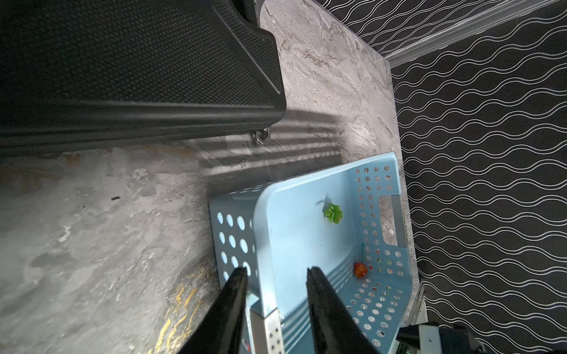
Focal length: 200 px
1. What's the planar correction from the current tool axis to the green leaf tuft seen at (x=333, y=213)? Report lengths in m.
Right: 0.083 m, down: 0.108 m
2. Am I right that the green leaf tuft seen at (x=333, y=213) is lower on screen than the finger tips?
No
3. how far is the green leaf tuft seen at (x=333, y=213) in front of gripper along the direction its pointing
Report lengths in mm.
185 mm
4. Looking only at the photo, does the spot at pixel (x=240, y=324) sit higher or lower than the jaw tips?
Lower
